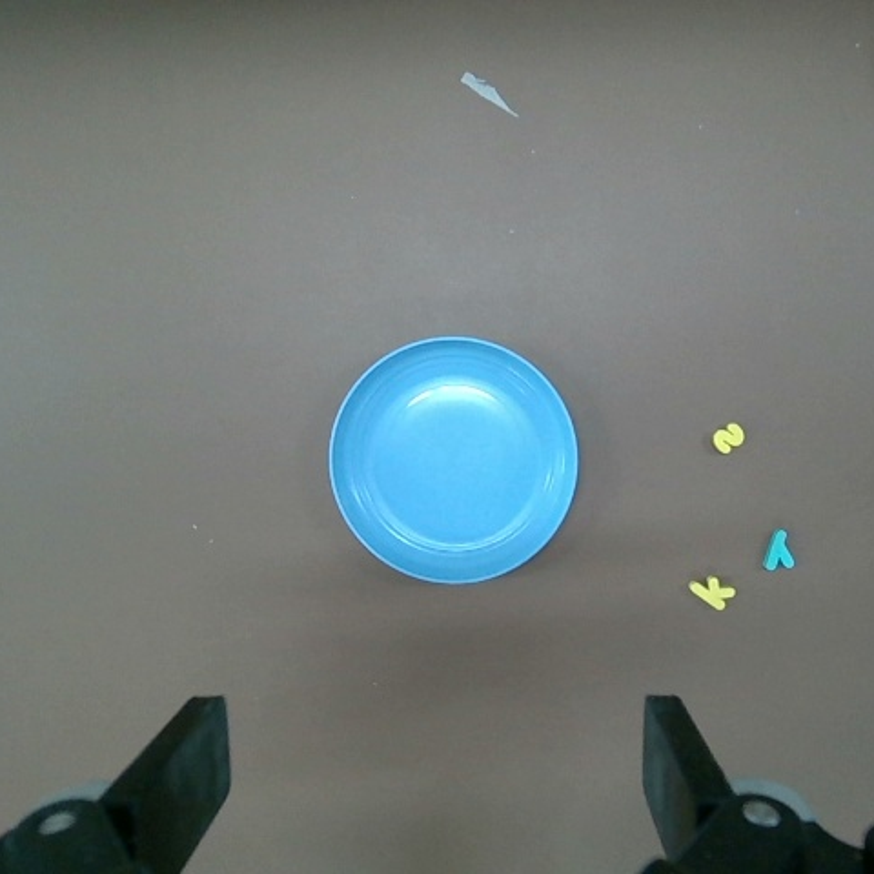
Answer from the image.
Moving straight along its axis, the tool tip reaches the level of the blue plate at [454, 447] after 0.418 m.
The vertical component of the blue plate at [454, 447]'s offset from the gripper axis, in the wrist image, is 0.024 m up.
